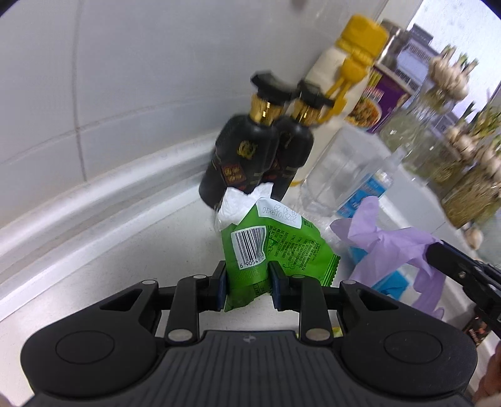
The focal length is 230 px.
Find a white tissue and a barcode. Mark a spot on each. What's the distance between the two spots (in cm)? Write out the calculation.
White tissue: pixel (237, 204), depth ≈ 21.5 cm
Barcode: pixel (247, 242), depth ≈ 12.8 cm
Difference across the image ≈ 2.6 cm
Depth difference = 21.5 - 12.8 = 8.7 cm
Straight-line distance = sqrt(difference across the image^2 + depth difference^2) = sqrt(2.6^2 + 8.7^2) = 9.1 cm
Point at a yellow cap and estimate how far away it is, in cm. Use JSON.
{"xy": [362, 31], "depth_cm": 16.1}
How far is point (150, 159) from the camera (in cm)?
19.0
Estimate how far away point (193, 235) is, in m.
0.230
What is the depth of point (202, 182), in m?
0.256
